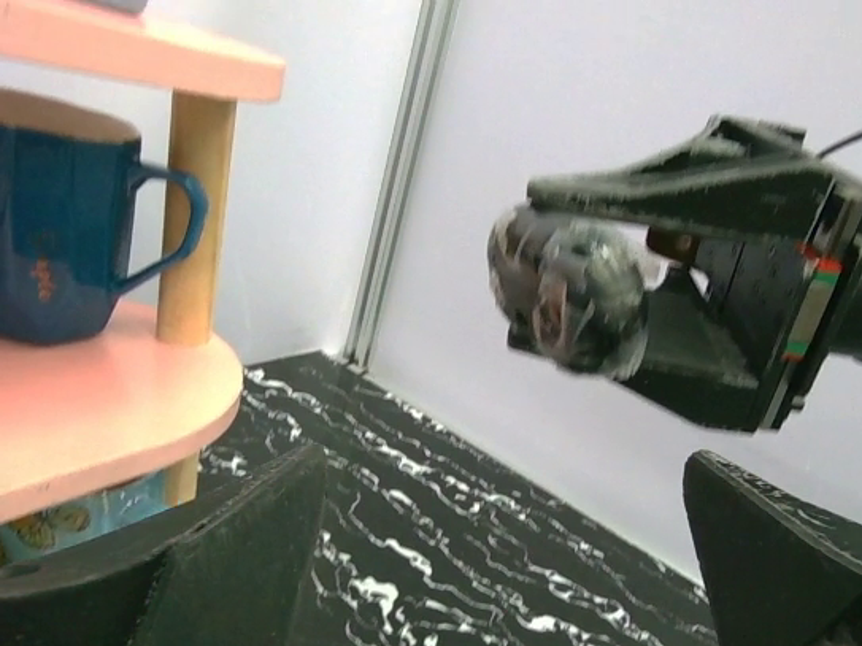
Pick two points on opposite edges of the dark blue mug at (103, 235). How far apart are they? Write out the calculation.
Actual size ≈ 10.9 cm
Endpoints: (103, 115), (103, 327)
Size in the image = 327 - 115 = 212 px
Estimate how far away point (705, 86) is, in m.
0.603
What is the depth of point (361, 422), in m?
0.716
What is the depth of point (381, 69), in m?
0.707
